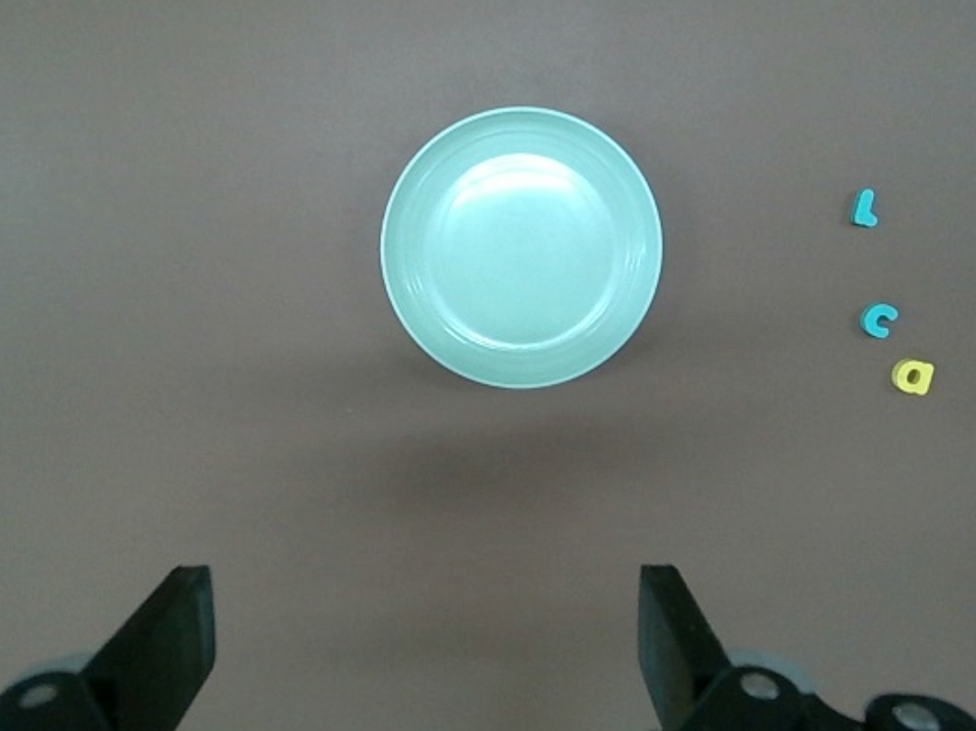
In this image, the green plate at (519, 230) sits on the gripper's right.
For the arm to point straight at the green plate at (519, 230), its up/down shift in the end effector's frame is 9 centimetres up.
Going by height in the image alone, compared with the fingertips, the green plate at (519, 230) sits higher.
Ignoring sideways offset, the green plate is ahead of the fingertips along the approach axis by 37 centimetres.
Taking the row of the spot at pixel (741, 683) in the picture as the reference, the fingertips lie above it.
